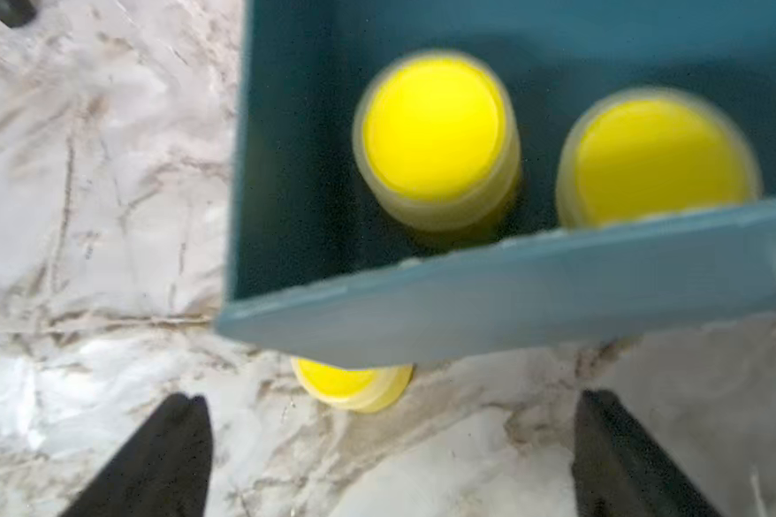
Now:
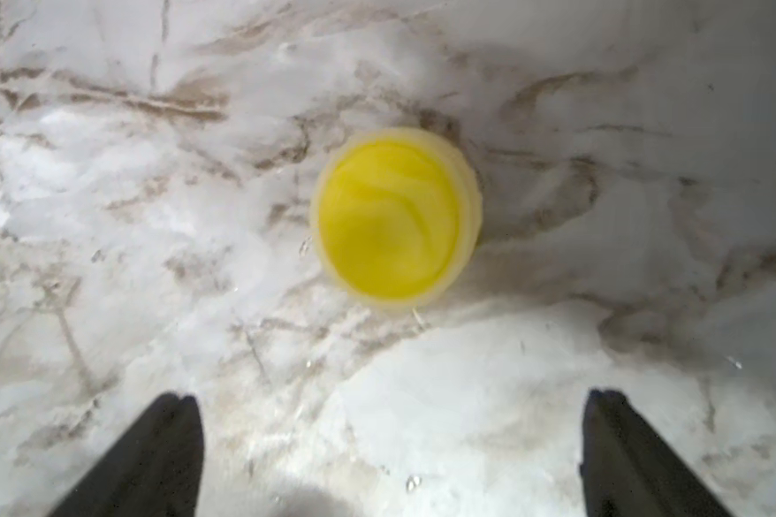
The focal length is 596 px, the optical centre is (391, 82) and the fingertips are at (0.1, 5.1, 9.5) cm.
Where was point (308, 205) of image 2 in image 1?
[288, 377]
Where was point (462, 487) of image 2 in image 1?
out of view
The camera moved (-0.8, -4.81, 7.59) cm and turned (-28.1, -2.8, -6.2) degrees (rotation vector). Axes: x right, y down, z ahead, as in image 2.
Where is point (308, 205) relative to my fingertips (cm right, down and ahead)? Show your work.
Match in image 1: (288, 377)
Lens distortion: small, but non-square pixels can throw off triangulation
Depth by eye ≈ 15.8 cm
Right of the camera ≈ -2.2 cm
Down from the camera ≈ 3.0 cm
From the fingertips = (right, down, depth) - fingertips = (-2.2, 3.0, 15.8) - (0.1, 5.1, 9.5) = (-2.3, -2.1, 6.3) cm
Between the fingers? no
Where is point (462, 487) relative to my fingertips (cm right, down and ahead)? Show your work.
Match in image 1: out of view, so can't triangulate
Depth by eye ≈ 14.3 cm
Right of the camera ≈ 1.7 cm
Down from the camera ≈ 9.1 cm
From the fingertips = (right, down, depth) - fingertips = (1.7, 9.1, 14.3) - (0.1, 5.1, 9.5) = (1.6, 4.0, 4.8) cm
Between the fingers? no
